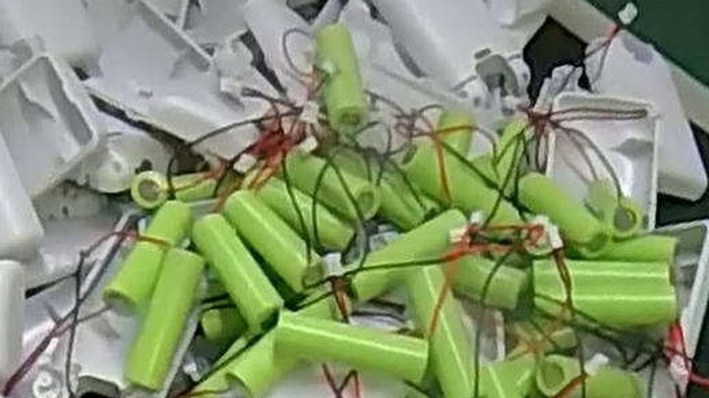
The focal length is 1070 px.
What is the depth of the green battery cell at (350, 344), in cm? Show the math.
Endpoints: (273, 334), (428, 361)
Actual size ≈ 5.1 cm
Size in the image = √((428 − 273)² + (361 − 334)²) = 157 px
Depth = focal length × actual size / size in the image = 1070 × 5.1 / 157 = 34.8 cm
